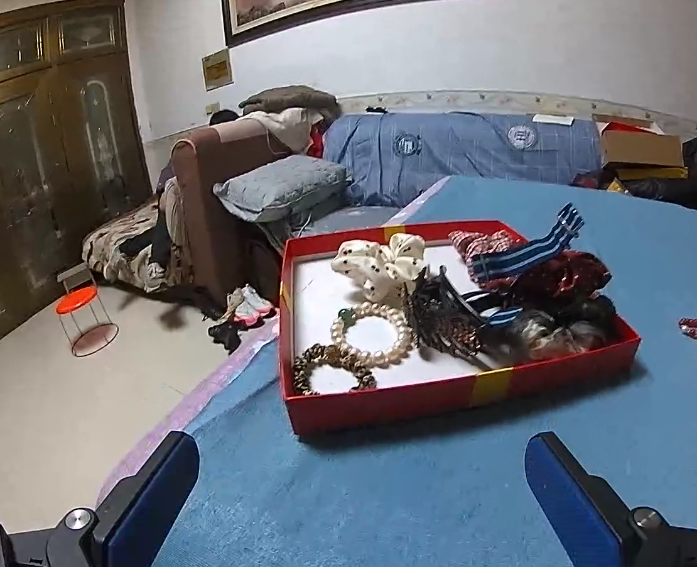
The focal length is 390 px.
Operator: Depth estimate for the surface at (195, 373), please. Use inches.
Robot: The camera is 61.9 in from the surface at (195, 373).
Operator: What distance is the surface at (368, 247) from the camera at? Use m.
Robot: 0.354 m.
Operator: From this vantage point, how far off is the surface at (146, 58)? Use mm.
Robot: Looks like 2843 mm.
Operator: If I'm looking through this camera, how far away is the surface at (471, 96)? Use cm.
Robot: It's 184.8 cm away.
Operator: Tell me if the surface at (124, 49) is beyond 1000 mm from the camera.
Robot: Yes
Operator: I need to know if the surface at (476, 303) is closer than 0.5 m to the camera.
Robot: Yes
